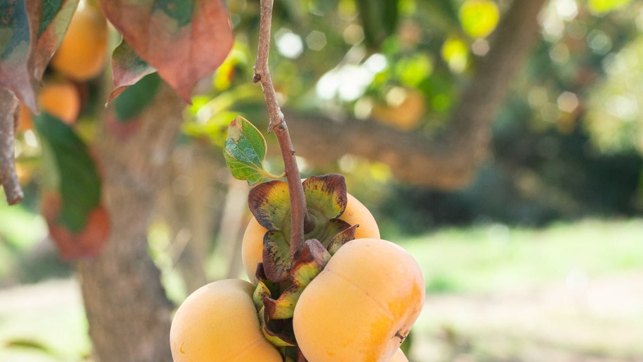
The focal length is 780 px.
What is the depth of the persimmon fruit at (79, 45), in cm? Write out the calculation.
Edge pixels: (100, 11), (67, 77)
Real size ≈ 8.3 cm
Size in pixels = √((100 − 67)² + (77 − 11)²) = 74 px
Depth = focal length × real size / size in pixels = 780 × 8.3 / 74 = 87.5 cm
